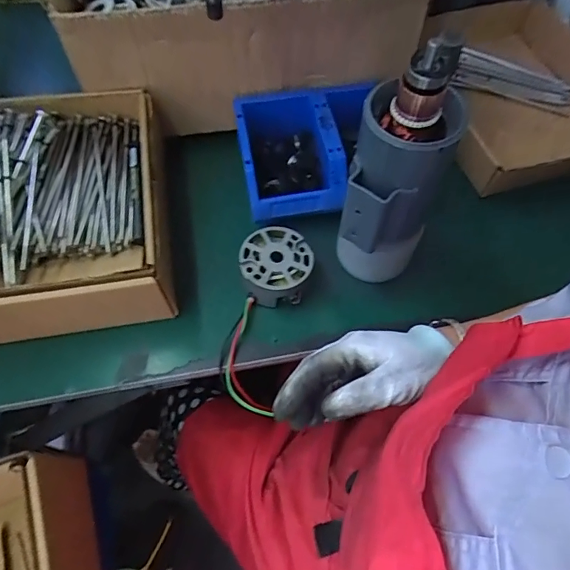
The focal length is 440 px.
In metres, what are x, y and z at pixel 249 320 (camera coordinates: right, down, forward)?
(-0.038, 0.038, 0.484)

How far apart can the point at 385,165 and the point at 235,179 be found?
0.268m

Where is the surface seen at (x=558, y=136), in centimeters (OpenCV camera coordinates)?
(41.1, -22.2, 66.3)

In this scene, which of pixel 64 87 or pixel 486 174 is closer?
pixel 486 174

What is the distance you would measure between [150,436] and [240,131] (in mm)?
791

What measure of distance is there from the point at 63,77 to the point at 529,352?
622mm

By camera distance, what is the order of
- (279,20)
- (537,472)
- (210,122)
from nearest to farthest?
1. (537,472)
2. (279,20)
3. (210,122)

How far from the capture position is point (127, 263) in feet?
1.494

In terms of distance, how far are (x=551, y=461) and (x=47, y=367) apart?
456 mm

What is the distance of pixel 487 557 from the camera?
0.202 metres

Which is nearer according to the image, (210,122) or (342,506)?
(342,506)

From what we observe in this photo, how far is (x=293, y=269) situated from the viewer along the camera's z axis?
0.474 m

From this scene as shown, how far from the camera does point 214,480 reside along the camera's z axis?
55.8 centimetres

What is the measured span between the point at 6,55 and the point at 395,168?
21.99 inches

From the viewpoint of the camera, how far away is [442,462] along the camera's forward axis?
0.255 metres

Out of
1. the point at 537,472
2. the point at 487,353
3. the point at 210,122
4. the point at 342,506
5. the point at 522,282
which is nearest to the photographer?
the point at 537,472

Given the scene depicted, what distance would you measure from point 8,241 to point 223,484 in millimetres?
369

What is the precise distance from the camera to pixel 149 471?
1031mm

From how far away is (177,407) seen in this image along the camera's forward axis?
660 mm

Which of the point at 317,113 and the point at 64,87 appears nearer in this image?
the point at 317,113

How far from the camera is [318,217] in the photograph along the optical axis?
1.738 ft

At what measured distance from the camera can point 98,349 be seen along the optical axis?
468 mm

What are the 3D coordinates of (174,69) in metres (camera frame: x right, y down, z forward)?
(-0.127, -0.248, 0.506)
